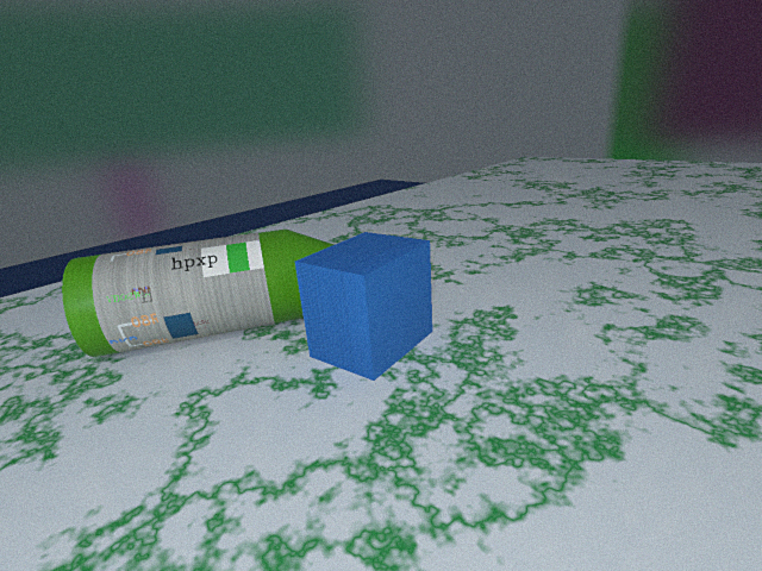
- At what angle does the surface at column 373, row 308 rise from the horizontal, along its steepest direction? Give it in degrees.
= 89
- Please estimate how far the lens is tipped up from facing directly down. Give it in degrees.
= 67
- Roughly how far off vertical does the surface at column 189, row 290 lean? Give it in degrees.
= 20
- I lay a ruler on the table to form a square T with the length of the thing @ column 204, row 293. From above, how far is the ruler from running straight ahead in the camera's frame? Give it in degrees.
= 16
